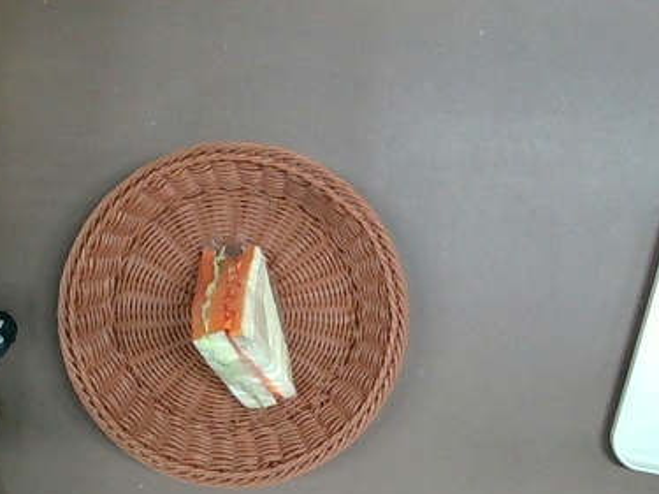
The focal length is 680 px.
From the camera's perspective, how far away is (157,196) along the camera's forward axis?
56.9cm

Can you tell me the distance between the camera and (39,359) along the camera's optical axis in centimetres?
59.4

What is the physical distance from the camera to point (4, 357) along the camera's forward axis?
590 mm

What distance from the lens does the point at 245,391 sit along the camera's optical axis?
56.5 centimetres

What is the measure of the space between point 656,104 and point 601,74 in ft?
0.190

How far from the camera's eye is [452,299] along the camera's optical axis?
2.095ft

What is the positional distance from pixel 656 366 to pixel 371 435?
278 millimetres

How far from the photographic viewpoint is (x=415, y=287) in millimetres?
634

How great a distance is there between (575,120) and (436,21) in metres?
0.154

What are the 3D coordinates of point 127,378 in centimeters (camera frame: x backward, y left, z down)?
(-58.7, 18.0, 11.7)

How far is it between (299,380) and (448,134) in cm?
25.8

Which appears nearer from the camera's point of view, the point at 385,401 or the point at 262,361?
the point at 262,361

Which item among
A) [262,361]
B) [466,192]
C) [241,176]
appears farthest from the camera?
[466,192]

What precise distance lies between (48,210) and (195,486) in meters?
0.287

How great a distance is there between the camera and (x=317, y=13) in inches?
23.99

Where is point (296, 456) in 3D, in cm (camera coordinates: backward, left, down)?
(-58.2, 2.9, 18.3)

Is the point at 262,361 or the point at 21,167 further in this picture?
the point at 21,167

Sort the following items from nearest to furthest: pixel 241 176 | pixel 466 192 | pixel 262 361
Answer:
pixel 262 361 → pixel 241 176 → pixel 466 192

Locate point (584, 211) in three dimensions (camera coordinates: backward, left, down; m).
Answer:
(-0.649, -0.232, -0.031)

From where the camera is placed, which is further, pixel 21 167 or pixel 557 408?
pixel 557 408

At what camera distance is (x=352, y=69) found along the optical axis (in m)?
0.616

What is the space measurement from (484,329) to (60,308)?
38.0 centimetres

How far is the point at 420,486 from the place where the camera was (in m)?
0.646
